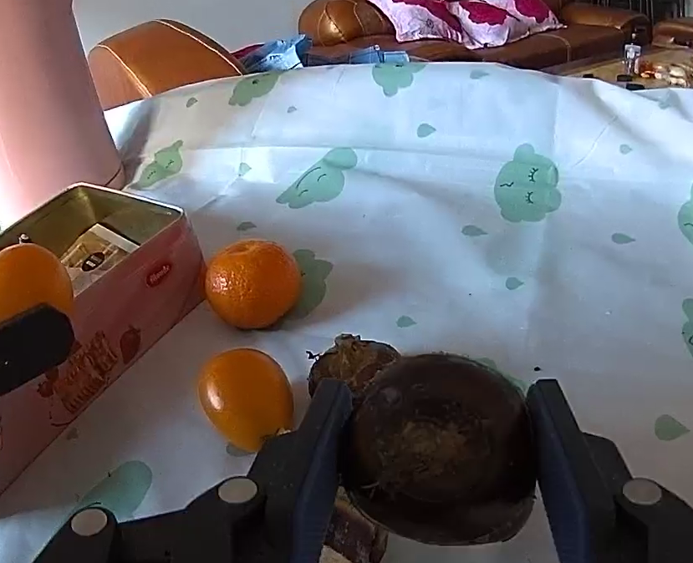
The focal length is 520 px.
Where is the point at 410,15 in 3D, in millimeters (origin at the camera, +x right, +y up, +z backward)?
(266, 1273, -2213)

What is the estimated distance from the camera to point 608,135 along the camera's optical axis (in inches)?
11.54

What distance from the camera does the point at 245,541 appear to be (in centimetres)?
7.4

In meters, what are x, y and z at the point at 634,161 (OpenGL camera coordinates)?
(0.181, 0.076, -0.282)

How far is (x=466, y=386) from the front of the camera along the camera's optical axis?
0.104 metres

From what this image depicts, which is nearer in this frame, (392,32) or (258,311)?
(258,311)

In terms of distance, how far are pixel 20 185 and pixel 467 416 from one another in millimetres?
423

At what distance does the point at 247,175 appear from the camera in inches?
15.74

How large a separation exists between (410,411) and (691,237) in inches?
9.50

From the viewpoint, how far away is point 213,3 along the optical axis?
228.7cm

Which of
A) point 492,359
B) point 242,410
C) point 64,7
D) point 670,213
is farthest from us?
point 64,7

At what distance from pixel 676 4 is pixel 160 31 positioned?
3.732 meters

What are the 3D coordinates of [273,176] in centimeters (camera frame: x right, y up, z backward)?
(-5.7, 7.9, -38.7)

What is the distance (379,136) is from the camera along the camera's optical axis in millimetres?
368

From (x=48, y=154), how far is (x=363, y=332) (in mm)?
321

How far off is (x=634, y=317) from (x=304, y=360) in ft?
0.493

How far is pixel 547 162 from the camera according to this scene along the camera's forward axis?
314 mm

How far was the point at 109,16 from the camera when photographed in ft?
6.698

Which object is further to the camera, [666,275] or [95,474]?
[666,275]

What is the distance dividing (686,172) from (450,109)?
17.2cm

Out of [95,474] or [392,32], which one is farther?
[392,32]

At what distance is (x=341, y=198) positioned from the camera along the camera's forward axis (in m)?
0.341

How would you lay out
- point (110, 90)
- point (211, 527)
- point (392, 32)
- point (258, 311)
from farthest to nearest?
point (392, 32), point (110, 90), point (258, 311), point (211, 527)
